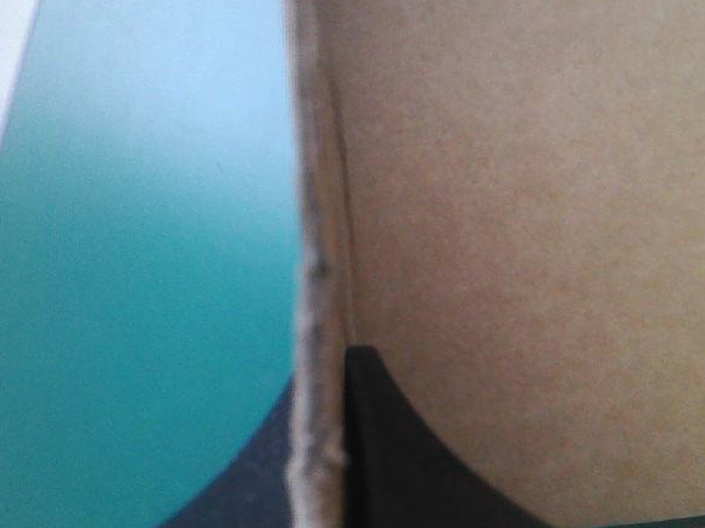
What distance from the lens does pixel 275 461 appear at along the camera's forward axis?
0.257ft

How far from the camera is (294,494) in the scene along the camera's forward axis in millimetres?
71

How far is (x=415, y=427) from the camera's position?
0.087 meters

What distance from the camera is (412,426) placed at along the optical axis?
3.46 inches

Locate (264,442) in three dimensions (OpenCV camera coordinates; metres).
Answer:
(-0.012, 0.024, 0.083)

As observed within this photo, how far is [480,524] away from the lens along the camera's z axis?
0.210ft

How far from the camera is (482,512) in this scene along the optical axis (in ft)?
0.219

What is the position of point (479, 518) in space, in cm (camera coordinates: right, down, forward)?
(1.3, 2.7, 6.5)

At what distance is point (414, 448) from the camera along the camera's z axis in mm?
82

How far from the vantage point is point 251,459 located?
0.260 ft

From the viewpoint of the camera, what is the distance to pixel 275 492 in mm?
72
